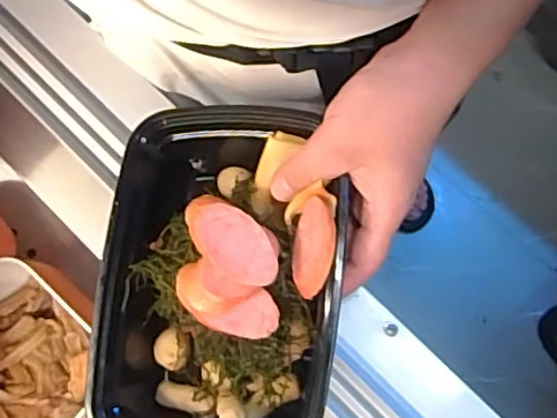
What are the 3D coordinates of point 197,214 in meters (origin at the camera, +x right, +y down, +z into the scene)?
(-0.048, 0.003, 0.389)

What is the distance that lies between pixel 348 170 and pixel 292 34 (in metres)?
0.084

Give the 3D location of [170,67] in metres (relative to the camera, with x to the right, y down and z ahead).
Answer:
(-0.080, -0.105, 0.490)

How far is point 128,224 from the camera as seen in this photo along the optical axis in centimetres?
41.1

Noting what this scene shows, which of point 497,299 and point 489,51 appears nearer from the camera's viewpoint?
point 489,51

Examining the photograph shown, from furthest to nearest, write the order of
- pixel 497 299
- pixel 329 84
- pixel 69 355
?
pixel 497 299
pixel 69 355
pixel 329 84

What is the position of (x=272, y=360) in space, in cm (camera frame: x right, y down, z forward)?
(-0.3, 9.1, 39.2)

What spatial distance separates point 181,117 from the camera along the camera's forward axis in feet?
1.368

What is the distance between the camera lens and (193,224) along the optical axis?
1.269ft

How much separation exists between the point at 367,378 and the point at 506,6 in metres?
0.259

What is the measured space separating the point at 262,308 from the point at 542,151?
1.372 meters

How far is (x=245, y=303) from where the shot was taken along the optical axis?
390 mm

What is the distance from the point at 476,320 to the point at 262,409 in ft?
3.727

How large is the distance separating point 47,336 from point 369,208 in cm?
36.2

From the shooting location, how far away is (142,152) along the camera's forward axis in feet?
1.358

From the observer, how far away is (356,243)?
1.330 feet

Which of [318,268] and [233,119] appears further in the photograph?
[233,119]

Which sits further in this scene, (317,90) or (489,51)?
(317,90)

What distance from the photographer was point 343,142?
0.382 meters

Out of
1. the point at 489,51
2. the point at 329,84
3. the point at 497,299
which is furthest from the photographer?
the point at 497,299

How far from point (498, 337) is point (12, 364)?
1105 millimetres

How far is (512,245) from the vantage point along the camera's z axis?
1.513 m

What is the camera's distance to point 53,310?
61.5 centimetres
